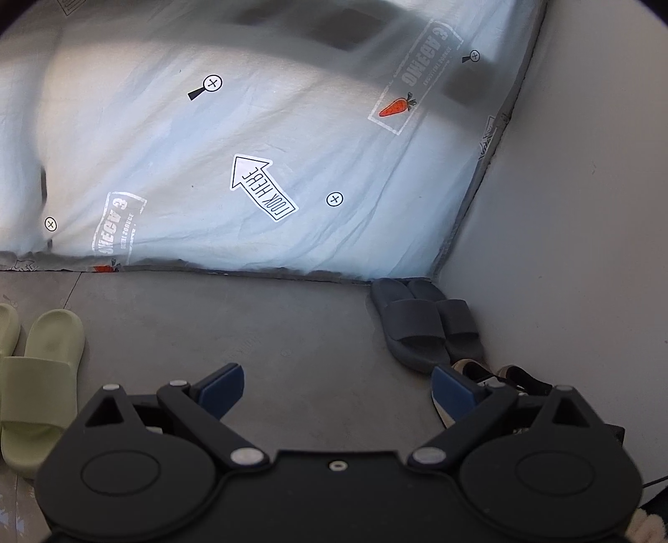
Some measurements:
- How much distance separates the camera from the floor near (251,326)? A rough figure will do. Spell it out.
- forty-eight centimetres
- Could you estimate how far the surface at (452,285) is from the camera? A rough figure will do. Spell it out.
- seventy centimetres
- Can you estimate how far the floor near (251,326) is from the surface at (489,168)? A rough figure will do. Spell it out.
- fifty-nine centimetres
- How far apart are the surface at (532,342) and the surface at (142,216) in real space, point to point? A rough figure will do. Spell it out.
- seventy-two centimetres
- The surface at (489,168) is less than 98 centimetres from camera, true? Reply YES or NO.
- YES
